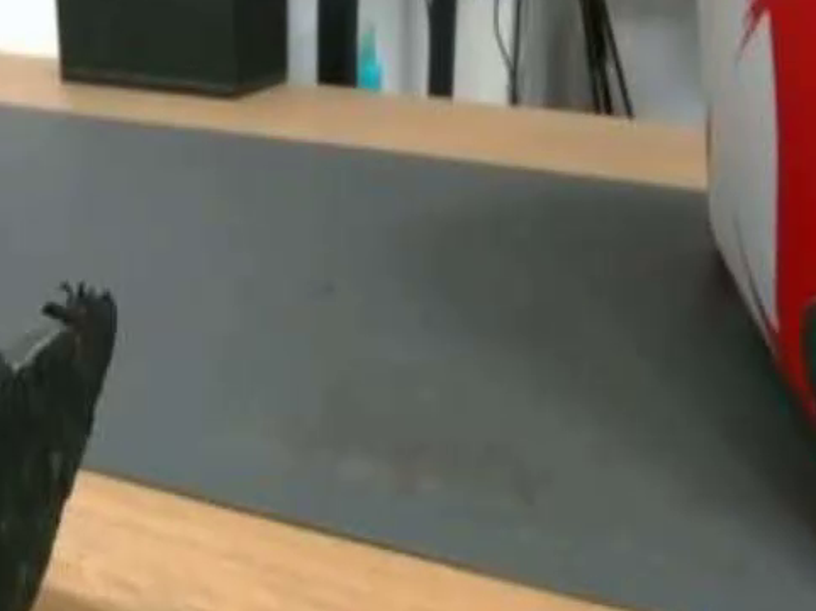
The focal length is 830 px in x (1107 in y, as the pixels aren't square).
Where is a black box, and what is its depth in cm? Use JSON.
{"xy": [146, 19], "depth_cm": 80.4}
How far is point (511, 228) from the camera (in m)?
0.49
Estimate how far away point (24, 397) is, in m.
0.10
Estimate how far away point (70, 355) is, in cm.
11.0
